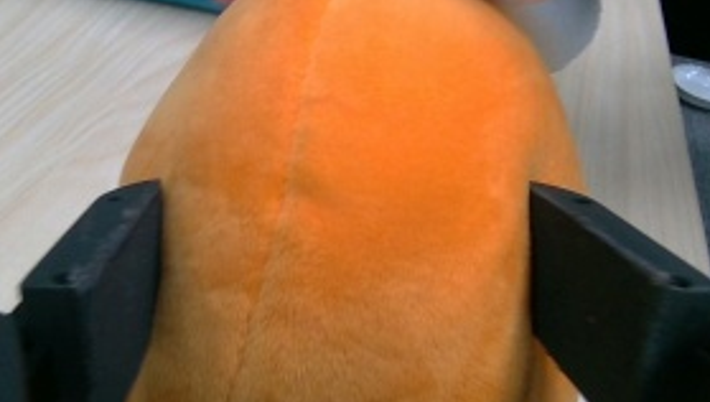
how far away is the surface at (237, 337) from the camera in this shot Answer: It's 74 millimetres away.
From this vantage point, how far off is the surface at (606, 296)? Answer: Roughly 78 millimetres.
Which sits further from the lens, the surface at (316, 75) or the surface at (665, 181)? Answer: The more distant is the surface at (665, 181).
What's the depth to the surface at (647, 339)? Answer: I'd say 72 millimetres.
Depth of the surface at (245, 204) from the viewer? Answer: Estimated at 78 millimetres.
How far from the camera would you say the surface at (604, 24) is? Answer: About 357 millimetres from the camera.
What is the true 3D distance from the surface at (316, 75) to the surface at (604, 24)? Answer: roughly 331 millimetres
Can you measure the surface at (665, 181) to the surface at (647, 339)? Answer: It's about 217 millimetres.
